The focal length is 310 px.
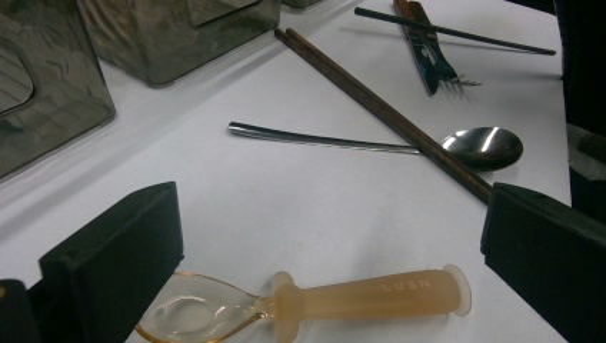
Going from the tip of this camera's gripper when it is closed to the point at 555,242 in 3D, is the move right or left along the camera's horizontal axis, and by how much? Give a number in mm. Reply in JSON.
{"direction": "right", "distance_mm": 43}

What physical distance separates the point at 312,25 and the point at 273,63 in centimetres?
9.3

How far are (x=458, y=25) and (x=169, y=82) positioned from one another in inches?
13.33

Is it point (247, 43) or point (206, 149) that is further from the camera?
point (247, 43)

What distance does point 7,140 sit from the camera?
5.59 inches

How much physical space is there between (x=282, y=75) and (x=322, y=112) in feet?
0.172

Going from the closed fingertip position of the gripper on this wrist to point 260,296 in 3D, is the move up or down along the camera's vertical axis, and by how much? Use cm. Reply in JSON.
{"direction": "down", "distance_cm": 4.5}

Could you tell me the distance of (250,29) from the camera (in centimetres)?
26.2

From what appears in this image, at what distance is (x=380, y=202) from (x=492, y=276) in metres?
0.064

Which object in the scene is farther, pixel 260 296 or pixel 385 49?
pixel 385 49

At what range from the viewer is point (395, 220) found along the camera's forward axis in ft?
0.542

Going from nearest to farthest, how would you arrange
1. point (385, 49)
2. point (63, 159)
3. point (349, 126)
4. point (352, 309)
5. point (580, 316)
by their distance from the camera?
1. point (580, 316)
2. point (352, 309)
3. point (63, 159)
4. point (349, 126)
5. point (385, 49)

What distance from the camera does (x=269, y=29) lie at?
285mm

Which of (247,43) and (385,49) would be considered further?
(385,49)

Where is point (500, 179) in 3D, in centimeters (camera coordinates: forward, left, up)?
(19.9, -12.7, -0.5)

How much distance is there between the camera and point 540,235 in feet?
0.218

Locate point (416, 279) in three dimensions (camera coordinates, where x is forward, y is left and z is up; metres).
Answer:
(0.127, -0.046, -0.044)

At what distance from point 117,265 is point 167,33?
0.176 meters

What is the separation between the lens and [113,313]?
0.060 m

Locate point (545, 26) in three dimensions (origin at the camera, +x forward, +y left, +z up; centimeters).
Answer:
(40.6, -31.9, 19.2)

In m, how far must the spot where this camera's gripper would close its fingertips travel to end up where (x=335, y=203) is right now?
0.055

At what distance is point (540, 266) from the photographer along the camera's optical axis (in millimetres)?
67

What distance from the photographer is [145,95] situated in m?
0.206

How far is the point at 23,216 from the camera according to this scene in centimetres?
13.9

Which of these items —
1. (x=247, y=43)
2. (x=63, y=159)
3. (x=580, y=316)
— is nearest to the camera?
(x=580, y=316)

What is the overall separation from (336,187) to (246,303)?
0.078 metres

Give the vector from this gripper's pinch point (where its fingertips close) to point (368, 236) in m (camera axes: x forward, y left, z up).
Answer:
(0.043, -0.023, -0.025)
